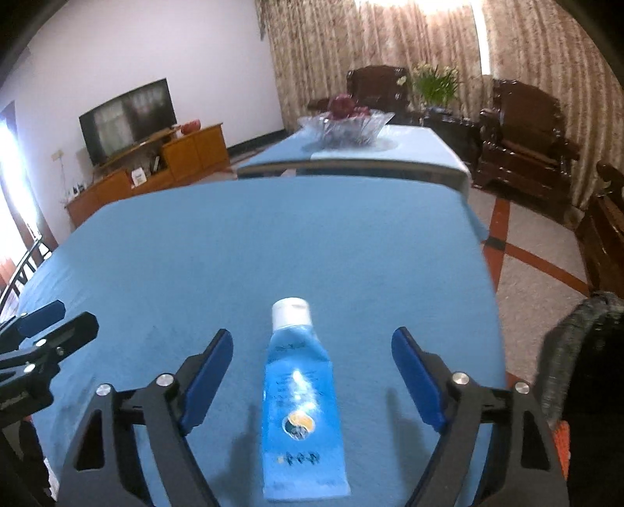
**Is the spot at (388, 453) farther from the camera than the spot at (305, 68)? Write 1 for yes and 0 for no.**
0

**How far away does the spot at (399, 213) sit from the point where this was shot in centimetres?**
approx. 28.5cm

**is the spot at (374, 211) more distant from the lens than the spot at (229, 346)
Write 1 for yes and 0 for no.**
1

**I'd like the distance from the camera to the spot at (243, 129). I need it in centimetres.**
approx. 302.6cm

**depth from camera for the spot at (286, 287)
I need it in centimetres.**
approx. 21.5cm

